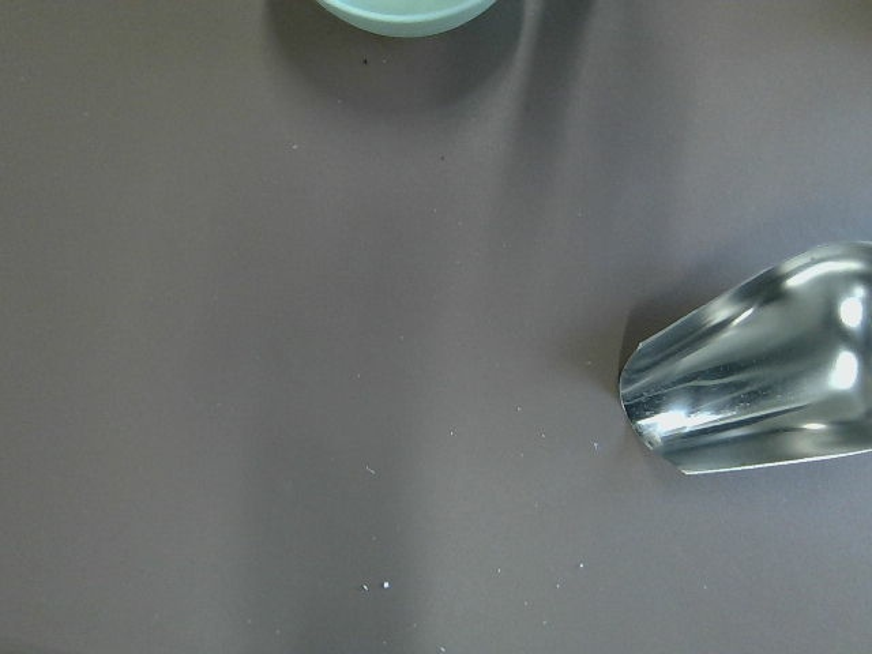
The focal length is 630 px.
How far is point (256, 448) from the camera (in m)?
0.332
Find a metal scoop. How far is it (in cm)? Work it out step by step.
Position in the image: (763, 369)
Endpoints: (740, 284), (764, 465)
Apparent size = √((764 - 740)² + (465 - 284)²) = 183 px
Actual size ≈ 8.9 cm
Depth = focal length × actual size / apparent size = 630 × 8.9 / 183 = 30.6 cm
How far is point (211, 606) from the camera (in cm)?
33.2
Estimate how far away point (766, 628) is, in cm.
32.5
